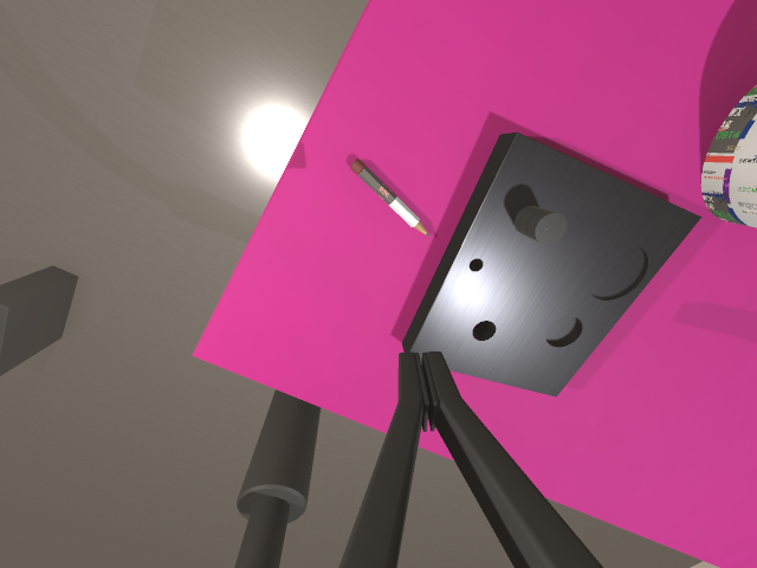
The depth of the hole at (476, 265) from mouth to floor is 1cm.
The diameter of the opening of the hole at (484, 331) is 2cm.
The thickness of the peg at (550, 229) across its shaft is 2cm.
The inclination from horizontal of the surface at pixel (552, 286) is 0 deg.
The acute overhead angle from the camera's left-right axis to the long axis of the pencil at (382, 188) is 43 deg.
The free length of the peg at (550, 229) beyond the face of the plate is 3cm.
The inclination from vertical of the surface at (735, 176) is 2 deg.
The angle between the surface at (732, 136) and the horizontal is 88 deg.
